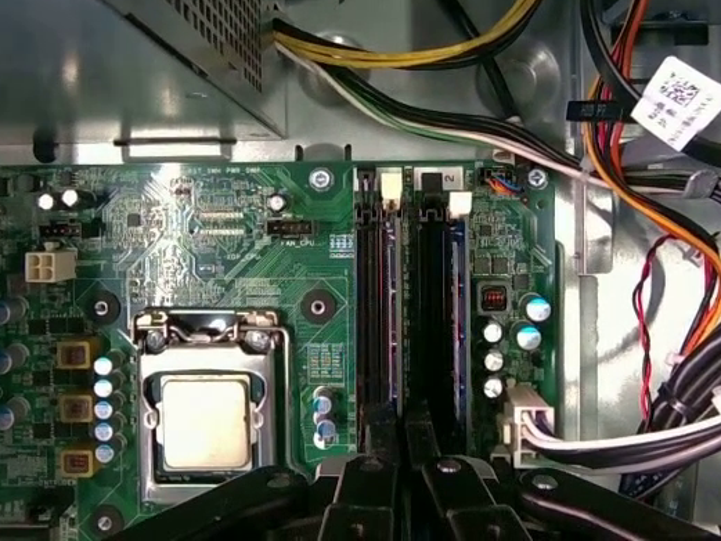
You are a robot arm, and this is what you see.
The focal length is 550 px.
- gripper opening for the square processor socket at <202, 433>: 3.0 centimeters.
